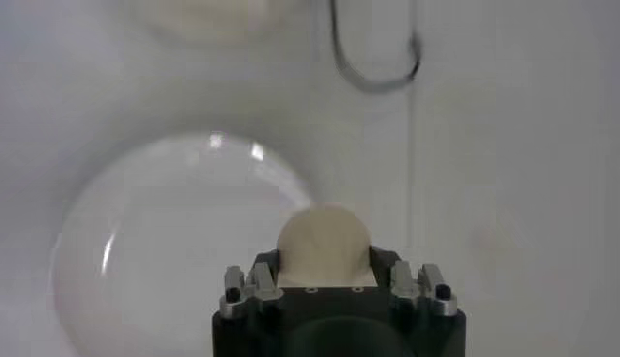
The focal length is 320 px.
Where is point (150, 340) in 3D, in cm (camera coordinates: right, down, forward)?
(-19.4, 18.7, 37.8)

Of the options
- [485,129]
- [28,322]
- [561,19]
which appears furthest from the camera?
[561,19]

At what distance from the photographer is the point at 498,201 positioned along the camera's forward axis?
600mm

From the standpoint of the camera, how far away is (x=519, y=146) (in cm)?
61.9

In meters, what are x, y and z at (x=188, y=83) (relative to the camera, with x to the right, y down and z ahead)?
(-0.153, -0.124, 0.392)

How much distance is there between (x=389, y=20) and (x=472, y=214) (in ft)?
1.191

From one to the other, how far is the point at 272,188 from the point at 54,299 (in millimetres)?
263

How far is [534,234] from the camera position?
2.095ft

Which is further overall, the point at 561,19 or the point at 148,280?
the point at 561,19

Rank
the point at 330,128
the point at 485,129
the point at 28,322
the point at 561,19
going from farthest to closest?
the point at 561,19 > the point at 485,129 > the point at 330,128 > the point at 28,322

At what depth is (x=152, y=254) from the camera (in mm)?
377

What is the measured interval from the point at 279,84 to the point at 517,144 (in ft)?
1.580

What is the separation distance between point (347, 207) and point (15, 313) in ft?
1.336

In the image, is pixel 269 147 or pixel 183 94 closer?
pixel 183 94

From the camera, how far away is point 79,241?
0.340m

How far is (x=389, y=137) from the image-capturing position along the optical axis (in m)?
0.513

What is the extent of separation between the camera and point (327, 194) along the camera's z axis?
1.548 ft

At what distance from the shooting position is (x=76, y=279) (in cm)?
34.0

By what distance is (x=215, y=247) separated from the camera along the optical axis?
40.7 cm

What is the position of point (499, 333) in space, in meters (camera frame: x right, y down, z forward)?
(0.358, 0.284, 0.605)

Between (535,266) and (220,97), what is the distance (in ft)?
2.206

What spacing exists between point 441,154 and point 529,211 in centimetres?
24.9
